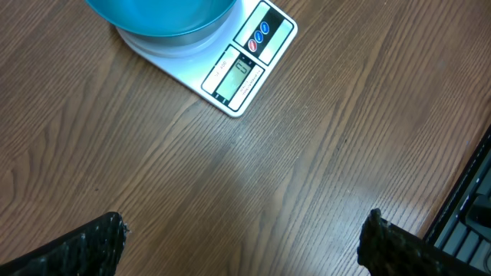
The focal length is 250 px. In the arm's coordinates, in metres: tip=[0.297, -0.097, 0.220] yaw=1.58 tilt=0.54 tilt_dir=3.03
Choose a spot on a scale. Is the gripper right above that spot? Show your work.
Scale: at (222, 65)
Going straight down, the gripper lands at: (232, 178)
Gap right in the image ≈ -0.016 m
Gap up in the image ≈ 0.141 m
Image right, in the arm's axes = (cos(yaw), sin(yaw)) = (cos(1.58), sin(1.58)) = (-0.009, 1.000)
Image up, in the arm's axes = (-sin(yaw), cos(yaw)) = (-1.000, -0.009)
Move = gap right × image right + gap up × image up = -0.016 × (-0.009, 1.000) + 0.141 × (-1.000, -0.009) = (-0.141, -0.017) m
Target = tip + move = (0.297, -0.097) + (-0.141, -0.017) = (0.156, -0.114) m
Distance to move = √((-0.141)² + (-0.017)²) = 0.142 m
Lined up (within 0.02 m)? 0.142 ≥ 0.02, so no
